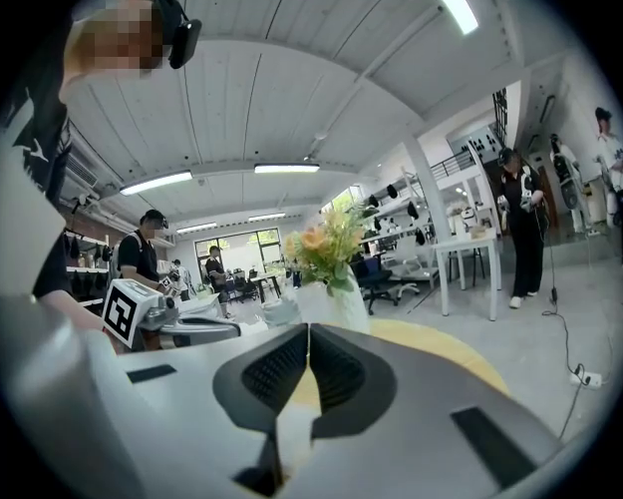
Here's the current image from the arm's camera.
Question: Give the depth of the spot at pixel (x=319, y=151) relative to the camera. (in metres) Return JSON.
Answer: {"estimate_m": 2.66}

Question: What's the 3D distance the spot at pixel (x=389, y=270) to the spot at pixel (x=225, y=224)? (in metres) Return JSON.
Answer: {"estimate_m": 4.64}

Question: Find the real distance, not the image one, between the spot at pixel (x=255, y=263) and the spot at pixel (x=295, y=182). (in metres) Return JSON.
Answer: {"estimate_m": 2.73}

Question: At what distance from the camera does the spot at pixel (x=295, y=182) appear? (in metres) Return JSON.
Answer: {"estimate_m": 3.64}

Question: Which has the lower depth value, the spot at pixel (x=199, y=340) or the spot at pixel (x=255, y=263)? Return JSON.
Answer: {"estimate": "spot at pixel (x=199, y=340)"}

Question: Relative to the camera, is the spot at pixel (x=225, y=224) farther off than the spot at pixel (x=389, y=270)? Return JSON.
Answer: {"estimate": true}

